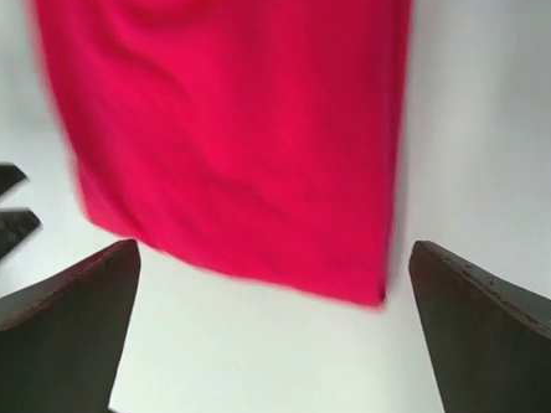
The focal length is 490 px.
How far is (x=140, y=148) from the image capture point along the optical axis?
0.896ft

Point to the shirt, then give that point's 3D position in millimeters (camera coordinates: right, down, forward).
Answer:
(236, 81), at (-18, -56, 217)

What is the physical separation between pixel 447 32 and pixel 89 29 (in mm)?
180

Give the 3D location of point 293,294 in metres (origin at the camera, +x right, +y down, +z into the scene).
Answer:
(0.010, 0.051, 0.284)

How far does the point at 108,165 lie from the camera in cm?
30.0

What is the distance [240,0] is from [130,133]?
104 mm

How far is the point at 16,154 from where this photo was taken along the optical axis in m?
0.397

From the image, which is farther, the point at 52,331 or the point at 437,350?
the point at 437,350

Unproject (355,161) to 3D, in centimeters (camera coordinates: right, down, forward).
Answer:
(3.5, -1.9, 21.0)

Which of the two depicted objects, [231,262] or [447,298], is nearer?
[447,298]

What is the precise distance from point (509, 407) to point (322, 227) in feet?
0.514

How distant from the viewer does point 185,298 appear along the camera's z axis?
0.342 metres

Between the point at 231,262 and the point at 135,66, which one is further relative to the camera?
the point at 231,262

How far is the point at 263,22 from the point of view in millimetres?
198

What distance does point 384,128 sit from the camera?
20.0cm

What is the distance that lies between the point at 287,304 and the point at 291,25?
16.3 cm

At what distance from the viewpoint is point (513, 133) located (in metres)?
0.188

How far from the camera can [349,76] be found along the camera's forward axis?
194 millimetres
